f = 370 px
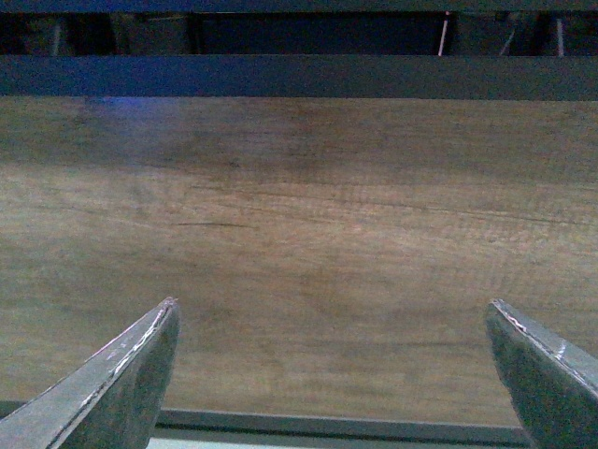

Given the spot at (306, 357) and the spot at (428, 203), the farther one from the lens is the spot at (306, 357).
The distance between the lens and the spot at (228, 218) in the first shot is 34.8 centimeters.
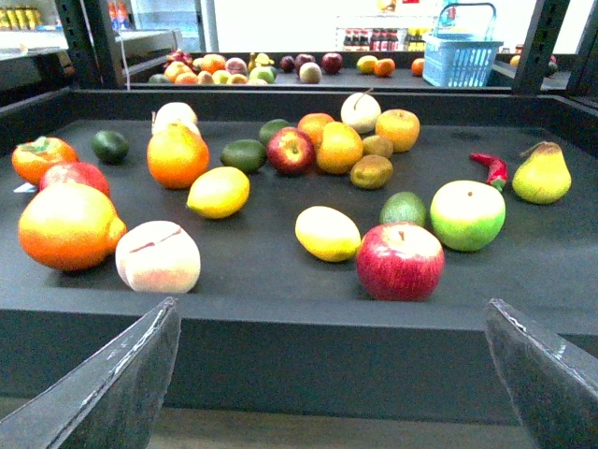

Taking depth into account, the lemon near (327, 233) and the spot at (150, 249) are 18.3 centimeters apart.
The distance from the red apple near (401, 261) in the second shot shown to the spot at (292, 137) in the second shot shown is 37.7 centimeters.
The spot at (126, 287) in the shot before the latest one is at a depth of 39.6 centimeters.
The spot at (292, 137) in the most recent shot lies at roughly 64.0 centimeters from the camera.
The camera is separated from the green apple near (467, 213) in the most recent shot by 42.6 centimeters.
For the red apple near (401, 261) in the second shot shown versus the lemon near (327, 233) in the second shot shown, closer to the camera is the red apple.
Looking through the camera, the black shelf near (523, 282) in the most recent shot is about 39.9 centimeters away.
